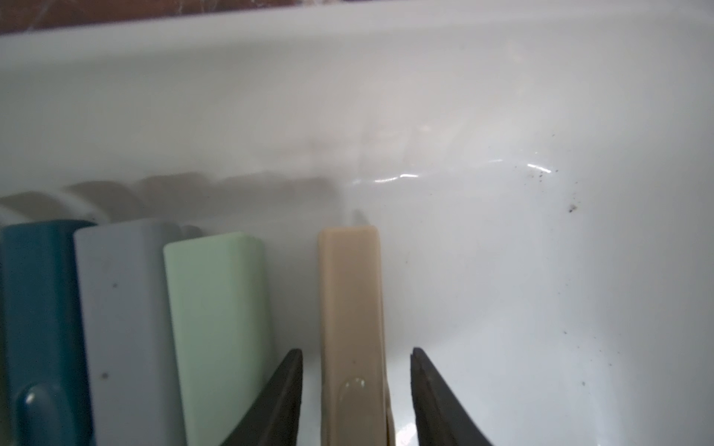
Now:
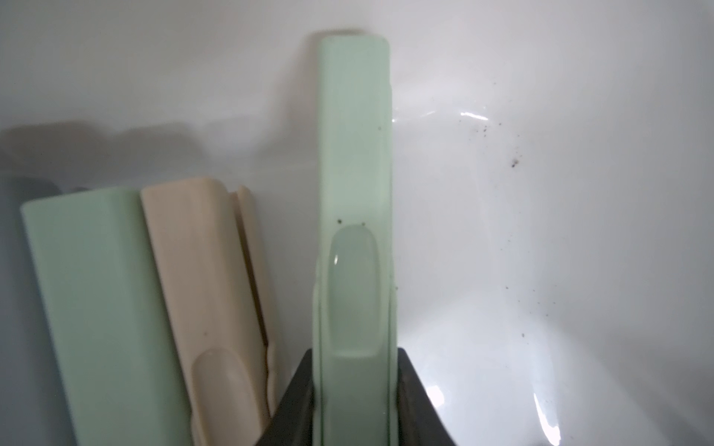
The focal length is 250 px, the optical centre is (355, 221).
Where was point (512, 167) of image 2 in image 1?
[570, 212]
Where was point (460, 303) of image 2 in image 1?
[521, 347]
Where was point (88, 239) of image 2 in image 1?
[210, 276]
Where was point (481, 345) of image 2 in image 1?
[543, 392]
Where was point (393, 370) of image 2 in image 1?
moved
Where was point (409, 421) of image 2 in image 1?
on the gripper
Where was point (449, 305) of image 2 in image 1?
[510, 348]
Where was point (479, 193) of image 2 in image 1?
[540, 238]
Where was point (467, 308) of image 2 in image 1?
[528, 353]
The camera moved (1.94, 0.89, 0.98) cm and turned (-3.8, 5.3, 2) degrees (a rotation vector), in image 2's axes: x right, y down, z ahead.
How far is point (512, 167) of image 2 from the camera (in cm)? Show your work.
Same point in image 1: (570, 212)
Lens distortion: small
Without the rotation = (570, 212) rotated by (3.8, -5.3, -2) degrees = (533, 190)
Disparity in y = 190 - 167 = 23 px
Pixels from centre = 190 - 221 = -31 px
Depth = (focal length * move down - pixels from centre * move ahead) / disparity = (250 * 0.89 - (-31) * 0.98) / 23 = (222.5 - (-30.38)) / 23 = 252.88 / 23 = 11.0 cm
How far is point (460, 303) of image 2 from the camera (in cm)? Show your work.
Same point in image 1: (521, 347)
Lens distortion: small, but non-square pixels can throw off triangulation
Depth by eye ≈ 12.0 cm
